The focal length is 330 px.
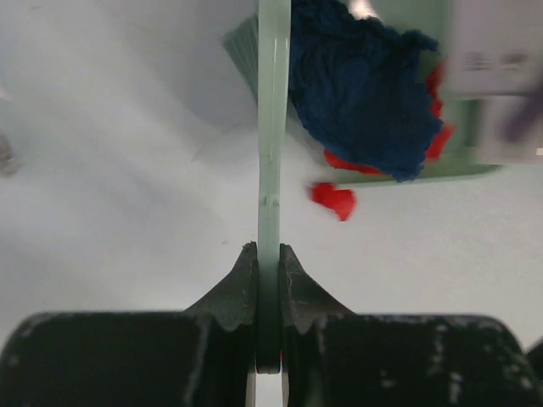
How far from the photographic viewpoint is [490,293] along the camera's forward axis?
0.271 metres

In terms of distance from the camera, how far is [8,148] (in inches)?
8.19

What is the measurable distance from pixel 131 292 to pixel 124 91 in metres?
0.145

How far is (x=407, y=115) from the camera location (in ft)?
0.626

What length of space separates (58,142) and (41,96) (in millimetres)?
29

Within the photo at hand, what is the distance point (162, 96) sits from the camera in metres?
0.208

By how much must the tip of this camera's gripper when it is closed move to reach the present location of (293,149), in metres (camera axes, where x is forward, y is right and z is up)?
(0.074, 0.014, 0.056)

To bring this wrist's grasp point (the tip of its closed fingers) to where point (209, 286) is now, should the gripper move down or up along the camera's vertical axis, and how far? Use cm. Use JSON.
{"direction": "down", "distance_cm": 4.3}

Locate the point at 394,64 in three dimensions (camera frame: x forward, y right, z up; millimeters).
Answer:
(188, 69, 81)

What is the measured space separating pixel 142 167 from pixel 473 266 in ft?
0.860

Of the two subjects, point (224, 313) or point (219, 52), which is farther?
point (219, 52)

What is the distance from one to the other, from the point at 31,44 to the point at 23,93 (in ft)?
0.098

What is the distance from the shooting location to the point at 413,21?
0.666 feet

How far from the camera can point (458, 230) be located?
25.1cm

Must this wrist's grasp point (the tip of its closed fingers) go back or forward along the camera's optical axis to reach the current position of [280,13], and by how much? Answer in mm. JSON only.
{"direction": "back", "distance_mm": 51}

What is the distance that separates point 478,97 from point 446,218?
0.087 metres

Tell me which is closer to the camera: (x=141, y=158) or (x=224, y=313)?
(x=224, y=313)

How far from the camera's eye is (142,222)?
233mm

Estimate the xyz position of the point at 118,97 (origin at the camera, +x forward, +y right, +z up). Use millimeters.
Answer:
(206, -99, 69)

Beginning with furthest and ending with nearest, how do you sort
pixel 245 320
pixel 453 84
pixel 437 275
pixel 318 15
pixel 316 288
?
1. pixel 437 275
2. pixel 453 84
3. pixel 318 15
4. pixel 316 288
5. pixel 245 320

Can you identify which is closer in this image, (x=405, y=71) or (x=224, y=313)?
(x=224, y=313)

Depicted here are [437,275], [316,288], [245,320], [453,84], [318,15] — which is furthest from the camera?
[437,275]

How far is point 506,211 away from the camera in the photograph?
0.249m

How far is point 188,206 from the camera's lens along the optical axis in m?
0.231

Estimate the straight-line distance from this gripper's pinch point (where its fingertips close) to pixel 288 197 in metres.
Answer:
0.089

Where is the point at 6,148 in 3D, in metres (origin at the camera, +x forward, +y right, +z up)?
(0.207, -0.170, 0.037)

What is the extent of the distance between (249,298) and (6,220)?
227 mm
